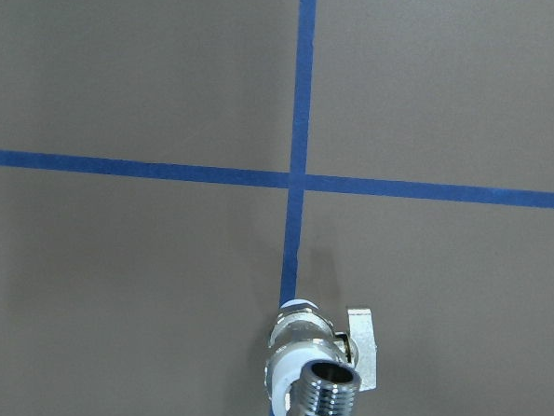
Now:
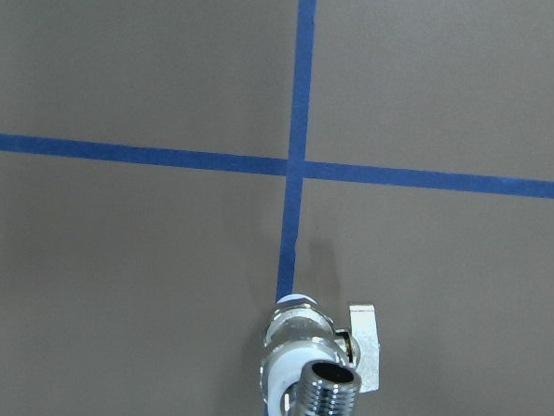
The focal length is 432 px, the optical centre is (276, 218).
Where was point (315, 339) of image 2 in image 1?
[315, 340]
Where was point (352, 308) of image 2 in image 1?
[350, 312]
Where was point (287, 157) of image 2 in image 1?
[288, 170]
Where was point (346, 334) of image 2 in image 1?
[345, 336]
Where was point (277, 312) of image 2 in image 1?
[281, 316]
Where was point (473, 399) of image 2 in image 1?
[467, 398]
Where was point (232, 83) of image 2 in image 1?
[236, 102]
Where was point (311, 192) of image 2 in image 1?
[312, 203]
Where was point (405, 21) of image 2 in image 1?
[398, 43]
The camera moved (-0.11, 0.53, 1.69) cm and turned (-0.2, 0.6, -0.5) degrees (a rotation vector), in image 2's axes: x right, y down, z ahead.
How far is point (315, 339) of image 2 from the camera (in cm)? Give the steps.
Same point in image 1: (315, 340)
Lens distortion: small
Without the rotation = (315, 340) rotated by (0.2, -0.6, 0.5) degrees = (309, 339)
Shift in x = 309 - 315 = -6 px, too small to triangulate
Depth ~ 19.7 cm
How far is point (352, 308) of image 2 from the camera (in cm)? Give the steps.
Same point in image 1: (350, 312)
Lens distortion: small
Without the rotation = (350, 312) rotated by (0.2, -0.6, 0.5) degrees = (344, 311)
Shift in x = 344 - 352 = -8 px, too small to triangulate
Depth ~ 21.5 cm
